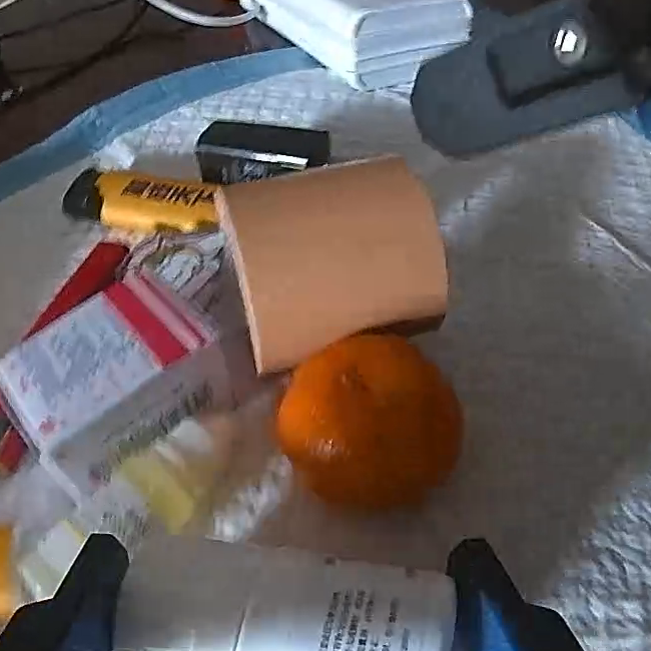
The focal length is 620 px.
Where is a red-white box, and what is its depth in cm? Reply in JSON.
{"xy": [118, 371], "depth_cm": 13.5}
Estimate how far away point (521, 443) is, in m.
0.15
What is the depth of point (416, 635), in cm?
9.5
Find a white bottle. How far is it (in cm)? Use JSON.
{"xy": [284, 642], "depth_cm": 9.6}
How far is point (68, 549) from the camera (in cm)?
12.5
